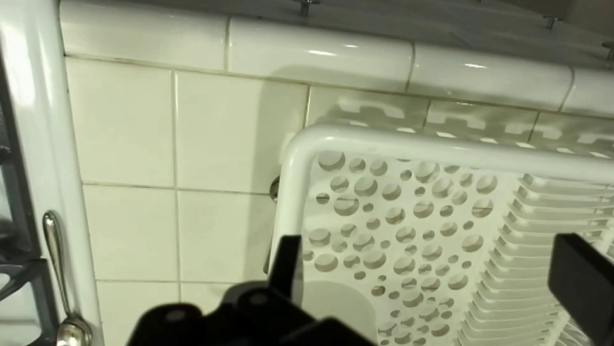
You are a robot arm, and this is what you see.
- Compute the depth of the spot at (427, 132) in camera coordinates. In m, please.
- 0.421 meters
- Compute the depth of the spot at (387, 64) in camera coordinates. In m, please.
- 0.393 meters
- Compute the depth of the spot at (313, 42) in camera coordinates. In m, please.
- 0.383 meters
